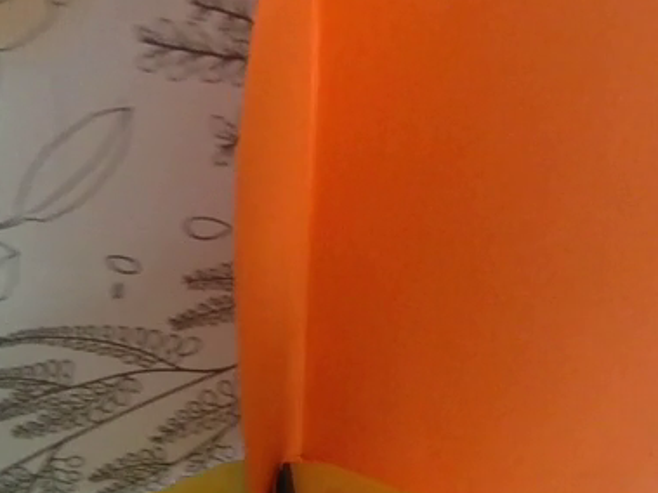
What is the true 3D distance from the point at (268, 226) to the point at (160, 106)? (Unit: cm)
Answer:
2.4
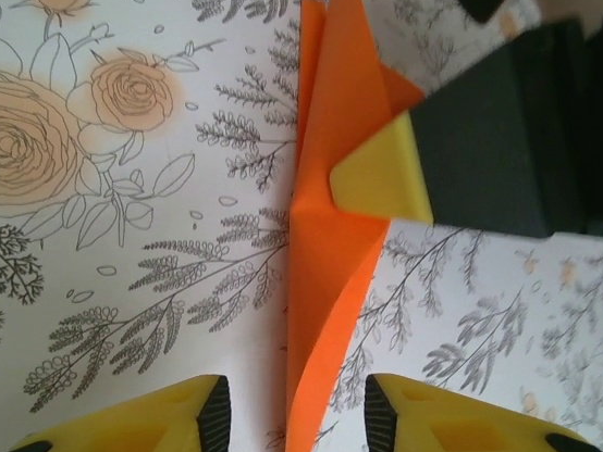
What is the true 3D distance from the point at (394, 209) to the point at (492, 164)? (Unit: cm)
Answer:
3.1
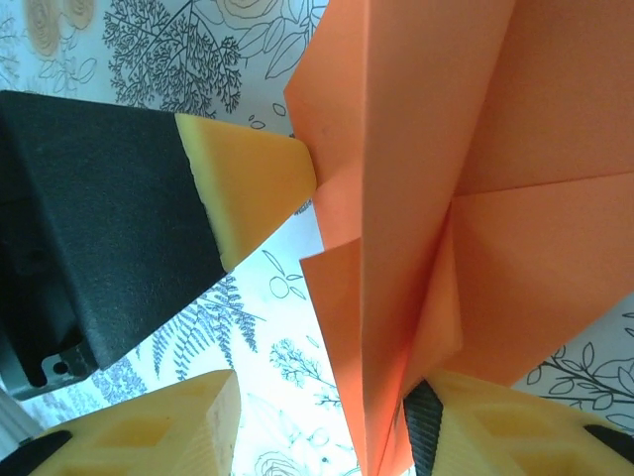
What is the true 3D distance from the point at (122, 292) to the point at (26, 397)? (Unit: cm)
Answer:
3.4
